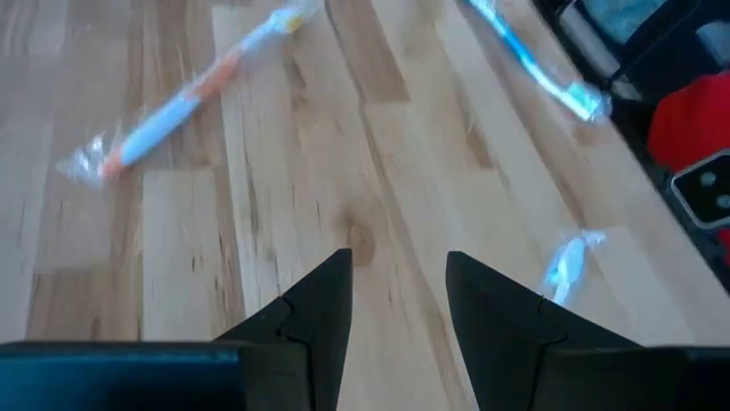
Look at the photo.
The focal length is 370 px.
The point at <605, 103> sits 29.4 centimeters from the camera.
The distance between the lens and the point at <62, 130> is 20.0 centimeters.
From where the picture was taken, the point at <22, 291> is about 16.1 centimeters away.
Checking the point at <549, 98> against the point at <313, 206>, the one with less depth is the point at <313, 206>.
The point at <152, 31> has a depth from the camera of 24.7 centimeters.
